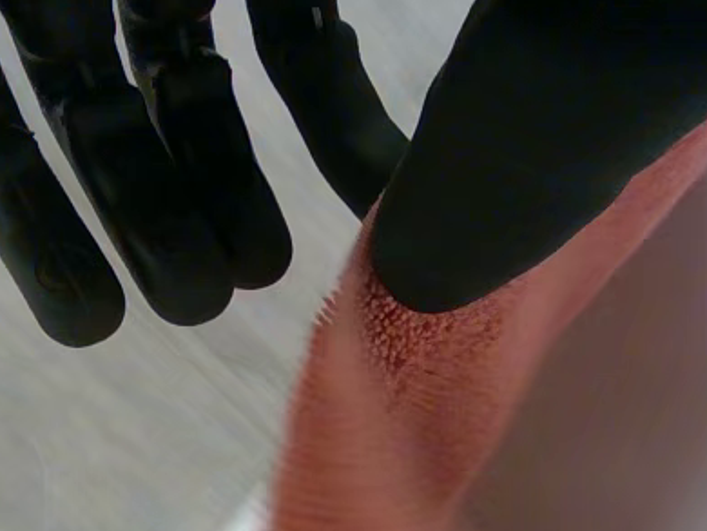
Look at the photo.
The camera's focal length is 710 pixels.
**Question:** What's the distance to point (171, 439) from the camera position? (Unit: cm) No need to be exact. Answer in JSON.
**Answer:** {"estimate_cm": 63}

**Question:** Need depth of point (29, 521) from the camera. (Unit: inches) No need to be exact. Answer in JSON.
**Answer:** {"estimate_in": 22}

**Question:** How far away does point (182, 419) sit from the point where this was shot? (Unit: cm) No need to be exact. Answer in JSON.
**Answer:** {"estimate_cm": 64}

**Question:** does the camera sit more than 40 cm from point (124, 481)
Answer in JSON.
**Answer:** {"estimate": true}

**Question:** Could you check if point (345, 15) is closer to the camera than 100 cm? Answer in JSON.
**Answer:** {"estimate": true}

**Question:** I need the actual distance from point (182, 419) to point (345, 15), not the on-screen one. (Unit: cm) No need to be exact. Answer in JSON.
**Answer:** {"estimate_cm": 48}

